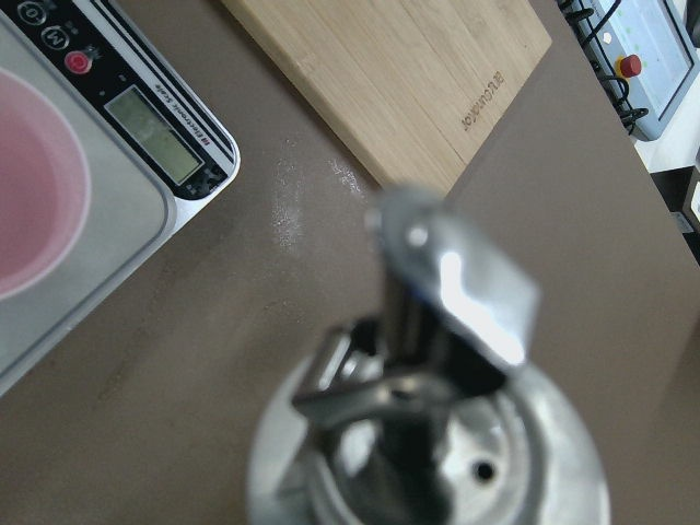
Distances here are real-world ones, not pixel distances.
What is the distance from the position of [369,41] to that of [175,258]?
20.4 cm

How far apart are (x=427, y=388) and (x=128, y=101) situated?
0.218 metres

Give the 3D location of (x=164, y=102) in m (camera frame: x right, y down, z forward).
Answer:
(-0.103, -0.088, 0.280)

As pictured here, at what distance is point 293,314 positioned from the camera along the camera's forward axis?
340 millimetres

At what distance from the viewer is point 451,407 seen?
173 mm

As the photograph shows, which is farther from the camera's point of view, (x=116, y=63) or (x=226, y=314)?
(x=226, y=314)

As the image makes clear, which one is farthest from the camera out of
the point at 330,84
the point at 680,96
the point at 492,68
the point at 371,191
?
the point at 680,96

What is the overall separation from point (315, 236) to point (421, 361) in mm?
190

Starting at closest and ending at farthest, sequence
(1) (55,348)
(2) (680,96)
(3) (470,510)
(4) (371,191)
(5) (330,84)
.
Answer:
(3) (470,510) < (1) (55,348) < (5) (330,84) < (4) (371,191) < (2) (680,96)

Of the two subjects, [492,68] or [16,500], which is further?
[492,68]

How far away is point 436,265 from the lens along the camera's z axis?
0.178 m

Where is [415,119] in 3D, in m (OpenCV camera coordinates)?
(0.048, -0.106, 0.380)

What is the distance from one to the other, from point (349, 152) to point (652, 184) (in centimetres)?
41.4

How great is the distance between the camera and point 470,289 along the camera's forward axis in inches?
7.00

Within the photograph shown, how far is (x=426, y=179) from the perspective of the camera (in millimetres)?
384

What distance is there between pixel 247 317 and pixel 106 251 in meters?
0.101

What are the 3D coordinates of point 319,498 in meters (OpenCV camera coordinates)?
(-0.012, 0.087, 0.186)

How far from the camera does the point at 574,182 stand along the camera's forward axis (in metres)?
0.510

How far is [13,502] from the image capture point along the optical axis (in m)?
0.253

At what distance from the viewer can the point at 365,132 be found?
357 millimetres

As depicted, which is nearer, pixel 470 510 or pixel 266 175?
pixel 470 510

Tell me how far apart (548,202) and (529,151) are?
0.174ft

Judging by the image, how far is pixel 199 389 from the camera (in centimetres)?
30.5
